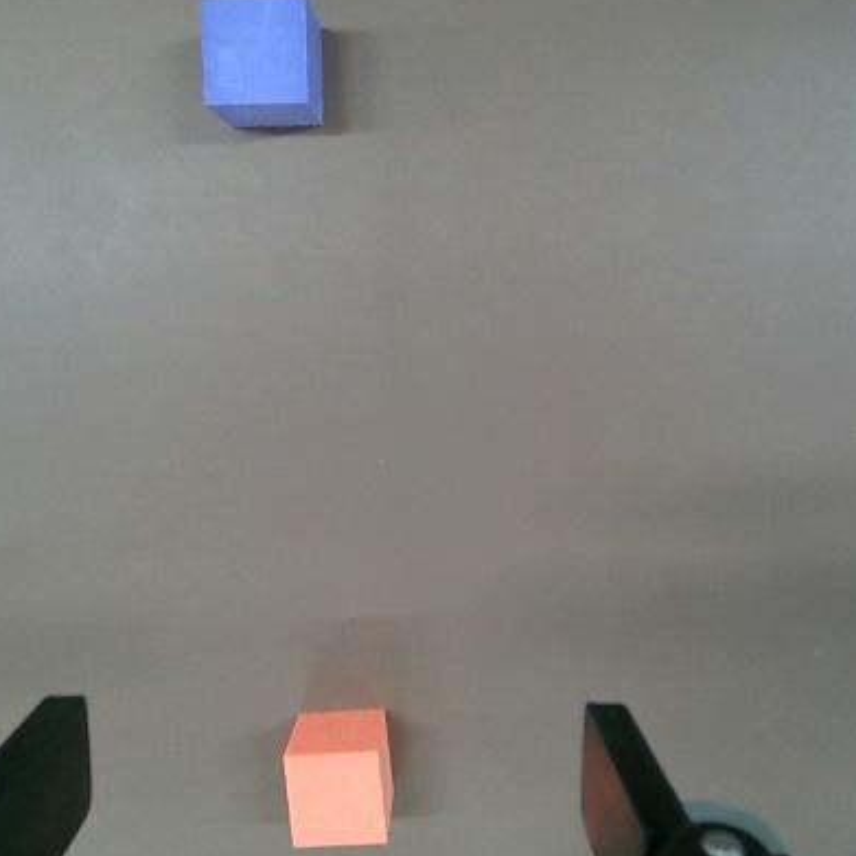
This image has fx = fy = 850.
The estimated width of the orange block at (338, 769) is 7 centimeters.
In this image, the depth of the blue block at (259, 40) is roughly 47 centimeters.
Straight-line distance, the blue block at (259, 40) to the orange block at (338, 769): 44 centimeters.
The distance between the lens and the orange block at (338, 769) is 53 centimeters.
